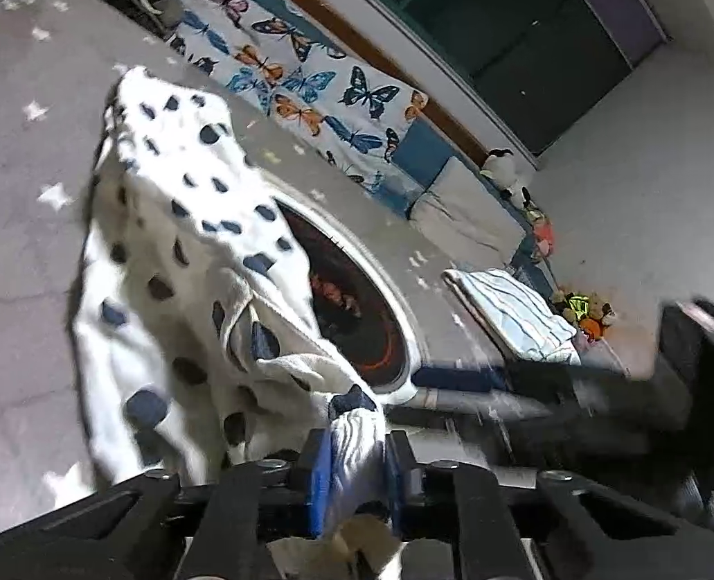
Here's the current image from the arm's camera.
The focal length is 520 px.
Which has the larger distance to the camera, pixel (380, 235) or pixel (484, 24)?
Pixel (484, 24).
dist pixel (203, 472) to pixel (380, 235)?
Around 50 centimeters.
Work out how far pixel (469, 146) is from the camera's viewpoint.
Around 275 centimeters.
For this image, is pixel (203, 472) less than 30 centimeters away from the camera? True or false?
True.
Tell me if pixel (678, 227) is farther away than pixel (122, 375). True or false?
True.
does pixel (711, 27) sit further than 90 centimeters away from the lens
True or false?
True.
